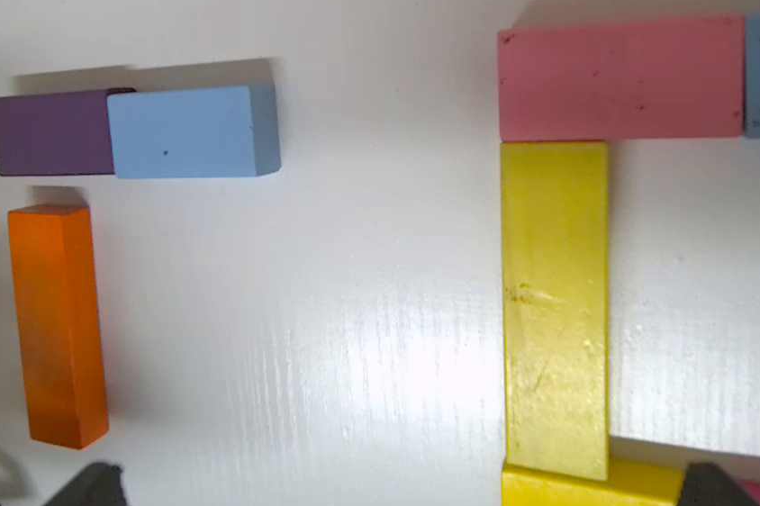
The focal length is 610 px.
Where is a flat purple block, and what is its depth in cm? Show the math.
Pixel: (52, 133)
Endpoints: (61, 93), (67, 174)
Apparent size = sqrt((67 - 61)**2 + (174 - 93)**2) = 81 px
Real size ~ 2.8 cm
Depth = focal length * real size / apparent size = 610 * 2.8 / 81 = 21.1 cm
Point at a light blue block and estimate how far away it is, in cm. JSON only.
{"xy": [192, 131], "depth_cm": 20.3}
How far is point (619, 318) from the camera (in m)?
0.178
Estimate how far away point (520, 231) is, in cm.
17.2
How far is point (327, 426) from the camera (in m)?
0.213
